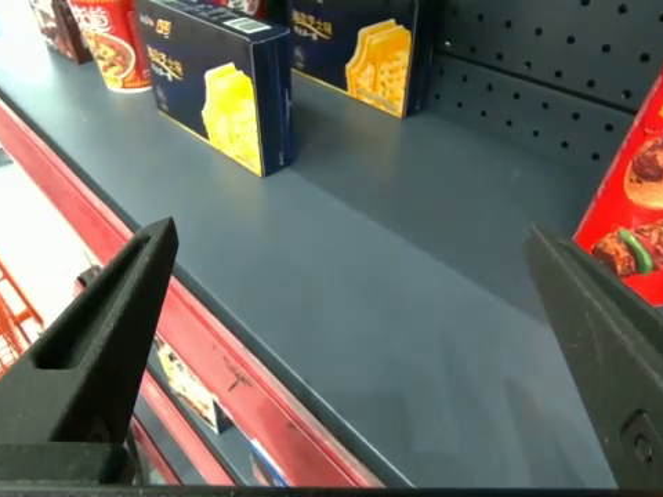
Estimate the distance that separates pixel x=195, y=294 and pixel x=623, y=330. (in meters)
roughly 0.252 meters
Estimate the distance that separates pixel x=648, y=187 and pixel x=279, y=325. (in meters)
roughly 0.221 meters
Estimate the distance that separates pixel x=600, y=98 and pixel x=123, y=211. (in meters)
roughly 0.376 meters
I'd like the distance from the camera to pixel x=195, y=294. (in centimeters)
roughly 29.3 centimeters
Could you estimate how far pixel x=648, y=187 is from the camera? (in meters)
roughly 0.254 meters
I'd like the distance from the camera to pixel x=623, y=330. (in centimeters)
roughly 8.6 centimeters
